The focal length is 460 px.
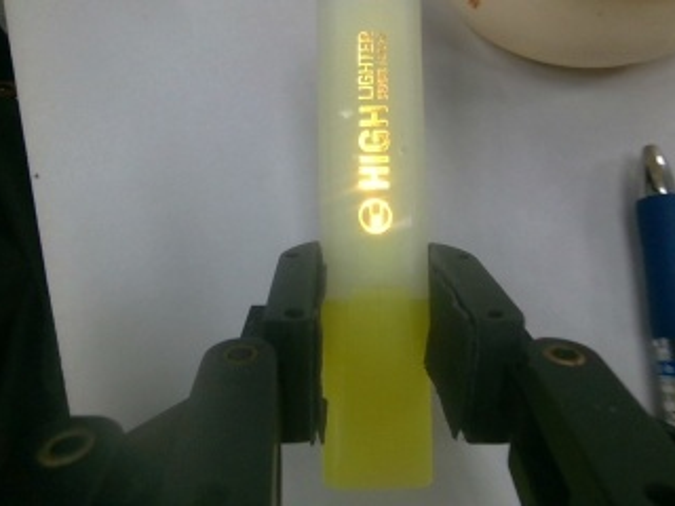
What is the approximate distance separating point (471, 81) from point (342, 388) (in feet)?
0.364

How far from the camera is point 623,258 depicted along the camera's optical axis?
0.425 ft

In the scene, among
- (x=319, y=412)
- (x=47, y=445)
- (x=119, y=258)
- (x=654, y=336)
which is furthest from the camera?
(x=119, y=258)

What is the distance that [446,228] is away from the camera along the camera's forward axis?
0.448 feet

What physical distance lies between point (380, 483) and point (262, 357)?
3.8 centimetres

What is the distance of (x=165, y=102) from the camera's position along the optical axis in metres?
0.157

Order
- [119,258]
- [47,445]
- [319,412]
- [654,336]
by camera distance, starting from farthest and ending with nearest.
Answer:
[119,258] > [654,336] > [319,412] > [47,445]

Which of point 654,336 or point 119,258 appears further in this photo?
point 119,258

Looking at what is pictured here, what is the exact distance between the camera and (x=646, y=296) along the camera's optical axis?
12.3 centimetres

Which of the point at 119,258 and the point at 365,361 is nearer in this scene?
the point at 365,361

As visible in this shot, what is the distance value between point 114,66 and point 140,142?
0.033 m

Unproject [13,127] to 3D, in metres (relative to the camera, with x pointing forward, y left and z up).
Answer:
(0.272, 0.195, 0.076)

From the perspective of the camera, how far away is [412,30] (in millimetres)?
89

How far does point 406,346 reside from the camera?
0.270 ft

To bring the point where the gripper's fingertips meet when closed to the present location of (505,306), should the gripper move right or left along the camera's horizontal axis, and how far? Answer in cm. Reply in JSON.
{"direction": "right", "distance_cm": 1.8}

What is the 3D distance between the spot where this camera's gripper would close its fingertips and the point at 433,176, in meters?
0.047

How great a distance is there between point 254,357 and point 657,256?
11.2 centimetres

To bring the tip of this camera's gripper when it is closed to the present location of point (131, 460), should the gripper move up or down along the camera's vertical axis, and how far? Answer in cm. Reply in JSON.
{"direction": "down", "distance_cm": 2.0}

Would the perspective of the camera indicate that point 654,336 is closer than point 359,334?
No

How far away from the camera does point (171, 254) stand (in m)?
0.143

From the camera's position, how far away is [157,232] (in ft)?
0.476

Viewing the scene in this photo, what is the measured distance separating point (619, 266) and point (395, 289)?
8.3 cm

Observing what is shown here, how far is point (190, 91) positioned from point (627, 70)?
0.465ft

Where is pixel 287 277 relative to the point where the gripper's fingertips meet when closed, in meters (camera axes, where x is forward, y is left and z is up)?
(-0.032, 0.016, 0.002)

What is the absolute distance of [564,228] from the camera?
0.133 m

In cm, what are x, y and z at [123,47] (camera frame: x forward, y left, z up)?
(16.4, 7.8, 7.5)

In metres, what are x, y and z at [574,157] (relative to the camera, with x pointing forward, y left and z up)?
(0.138, -0.071, 0.029)
